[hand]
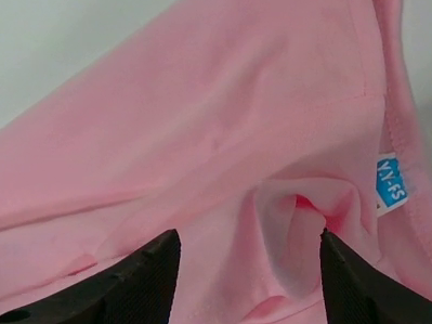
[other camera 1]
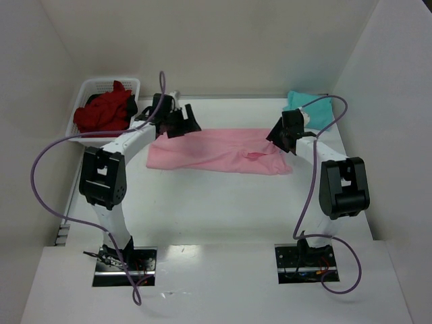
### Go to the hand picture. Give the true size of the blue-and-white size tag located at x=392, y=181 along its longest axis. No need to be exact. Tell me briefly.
The overall length of the blue-and-white size tag located at x=392, y=181 works out to 1 inch.

